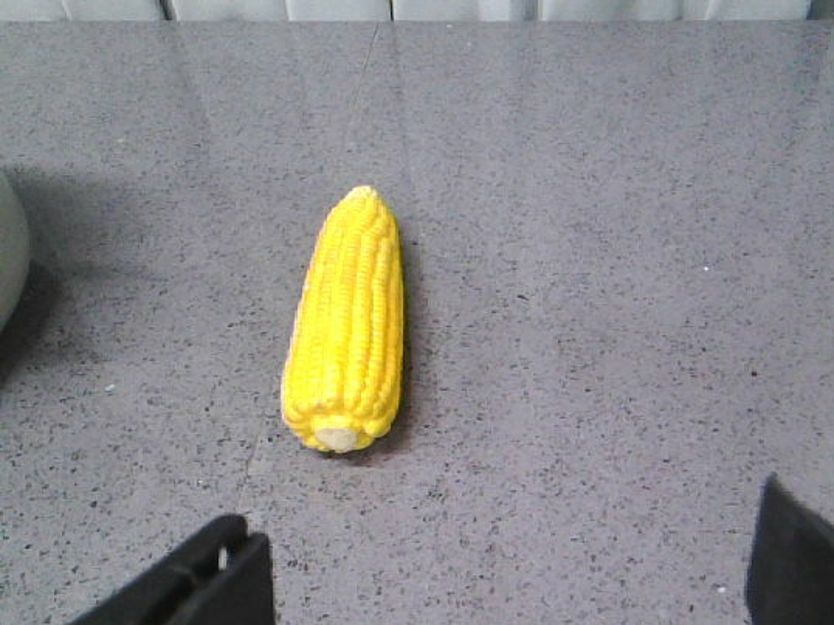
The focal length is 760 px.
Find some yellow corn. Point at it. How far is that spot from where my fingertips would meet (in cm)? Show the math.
Where the fingertips would meet: pixel (510, 563), depth ≈ 11.7 cm
Yellow corn: pixel (343, 371), depth ≈ 32.2 cm
Forward = object depth - fingertip depth = 32.2 - 11.7 = 20.5 cm
Right of the fingertips ≈ -6.5 cm
Down from the fingertips ≈ -2.5 cm
Distance = √(forward² + right² + down²) = √(20.5² + (-6.5)² + (-2.5)²) = 21.7 cm
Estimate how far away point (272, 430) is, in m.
0.357
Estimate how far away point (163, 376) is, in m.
0.381
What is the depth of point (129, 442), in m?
0.352
